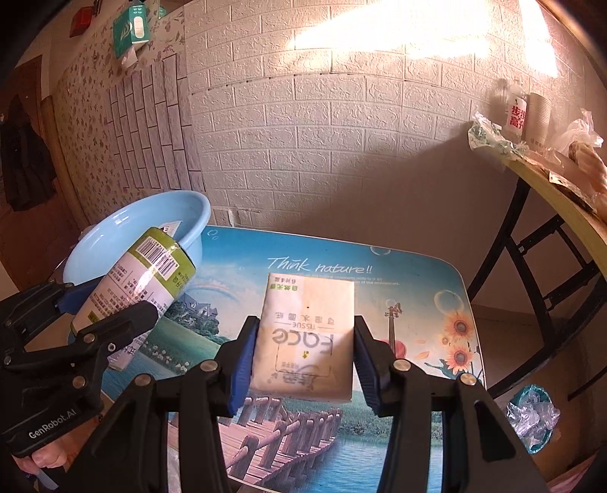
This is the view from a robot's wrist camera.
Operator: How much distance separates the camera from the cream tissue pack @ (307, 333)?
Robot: ~10.4 centimeters
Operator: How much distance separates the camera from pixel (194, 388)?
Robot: ~6.2 centimeters
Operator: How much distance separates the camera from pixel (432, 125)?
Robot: ~48.2 centimeters
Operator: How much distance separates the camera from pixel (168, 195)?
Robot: ~35.3 centimeters
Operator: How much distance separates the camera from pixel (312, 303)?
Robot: ~11.3 centimeters
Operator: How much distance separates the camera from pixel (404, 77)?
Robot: ~42.0 centimeters
